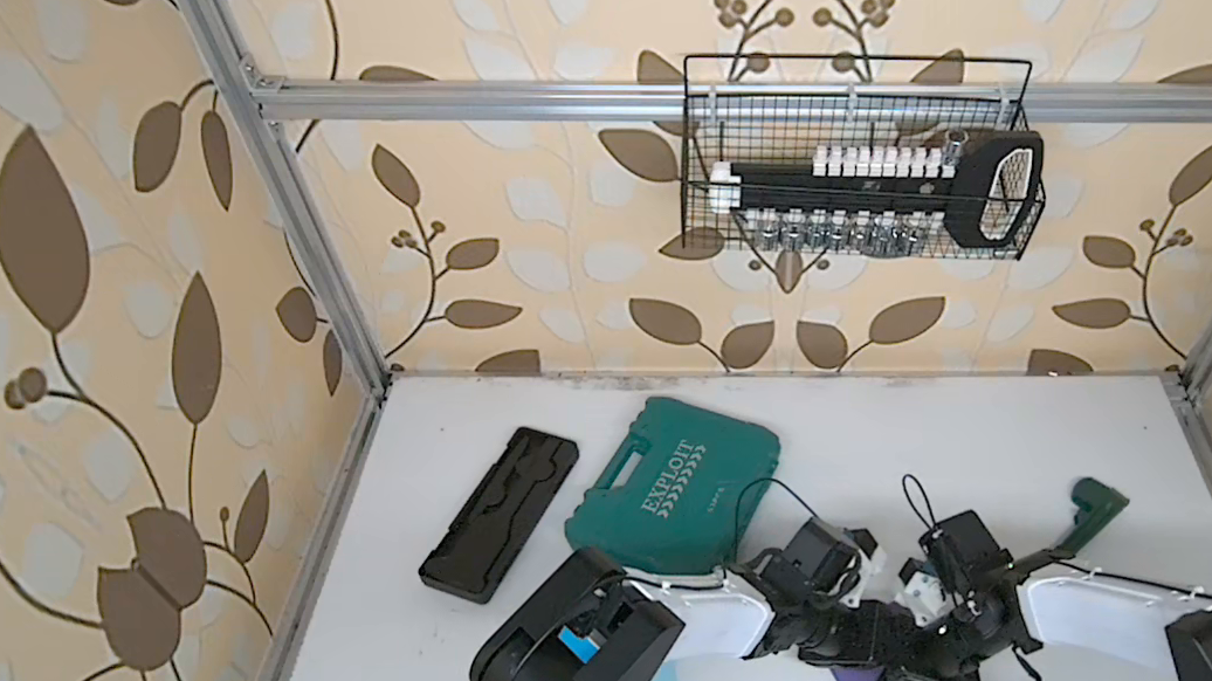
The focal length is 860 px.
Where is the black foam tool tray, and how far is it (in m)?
(483, 543), 1.035 m
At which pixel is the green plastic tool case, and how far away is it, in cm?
(677, 488), 104.3 cm
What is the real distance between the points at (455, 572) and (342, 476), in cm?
30.4
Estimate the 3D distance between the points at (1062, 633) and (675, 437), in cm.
57.1
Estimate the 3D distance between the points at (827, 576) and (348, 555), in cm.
61.0
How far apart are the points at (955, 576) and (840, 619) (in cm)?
12.8
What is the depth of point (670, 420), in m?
1.134
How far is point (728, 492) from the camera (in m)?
1.044
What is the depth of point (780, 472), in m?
1.126
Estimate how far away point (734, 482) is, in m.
1.048
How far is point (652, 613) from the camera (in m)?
0.564
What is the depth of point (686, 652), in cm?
63.4
